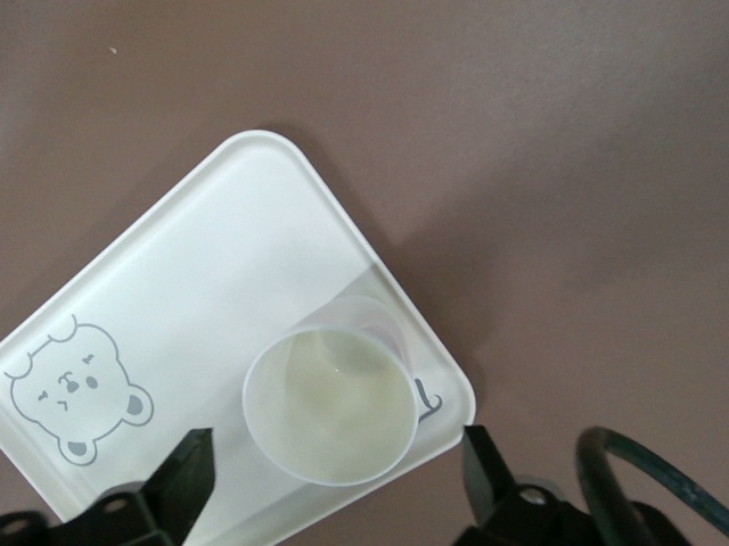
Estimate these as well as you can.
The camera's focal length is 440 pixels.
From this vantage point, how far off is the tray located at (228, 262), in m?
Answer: Depth: 0.26m.
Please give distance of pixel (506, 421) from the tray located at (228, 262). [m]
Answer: It's about 0.19m.
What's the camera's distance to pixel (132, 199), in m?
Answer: It's about 0.27m away.
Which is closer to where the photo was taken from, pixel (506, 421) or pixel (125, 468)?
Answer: Going with pixel (506, 421).
